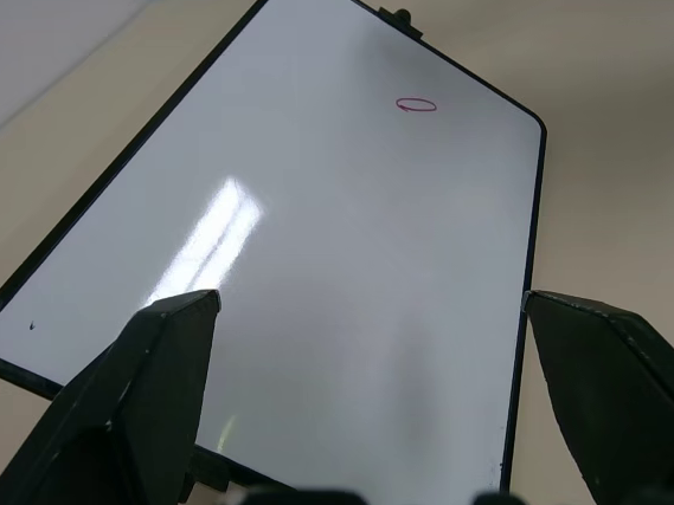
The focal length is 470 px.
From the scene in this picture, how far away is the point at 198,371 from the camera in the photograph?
8.7cm

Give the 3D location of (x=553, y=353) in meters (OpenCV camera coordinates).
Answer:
(0.043, 0.020, 0.091)

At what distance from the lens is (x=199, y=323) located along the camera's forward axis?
0.090m

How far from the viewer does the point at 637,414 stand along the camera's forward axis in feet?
0.219

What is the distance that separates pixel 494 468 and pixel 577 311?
11.9cm

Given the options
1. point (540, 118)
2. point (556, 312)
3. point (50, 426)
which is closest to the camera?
point (50, 426)

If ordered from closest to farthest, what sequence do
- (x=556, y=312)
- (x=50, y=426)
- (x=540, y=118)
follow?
1. (x=50, y=426)
2. (x=556, y=312)
3. (x=540, y=118)

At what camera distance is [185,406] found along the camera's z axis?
80 millimetres

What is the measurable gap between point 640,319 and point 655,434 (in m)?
0.019

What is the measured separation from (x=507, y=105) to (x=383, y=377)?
24.0 centimetres

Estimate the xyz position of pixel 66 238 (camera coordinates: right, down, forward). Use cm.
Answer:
(-8.7, -0.5, 14.8)

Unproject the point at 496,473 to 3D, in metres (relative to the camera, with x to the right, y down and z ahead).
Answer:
(0.061, 0.085, 0.176)

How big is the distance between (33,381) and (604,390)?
13.9 centimetres

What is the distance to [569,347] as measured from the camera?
8.5 cm

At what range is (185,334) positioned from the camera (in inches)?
3.16

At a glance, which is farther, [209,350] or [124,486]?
[209,350]

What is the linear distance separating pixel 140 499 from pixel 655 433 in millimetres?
73

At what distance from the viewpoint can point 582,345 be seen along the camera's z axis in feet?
0.265

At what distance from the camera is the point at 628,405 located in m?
0.069

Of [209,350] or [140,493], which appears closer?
[140,493]

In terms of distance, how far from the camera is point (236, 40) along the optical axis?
0.752 ft

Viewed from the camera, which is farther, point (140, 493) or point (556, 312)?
point (556, 312)

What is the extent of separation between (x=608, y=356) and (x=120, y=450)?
73 millimetres
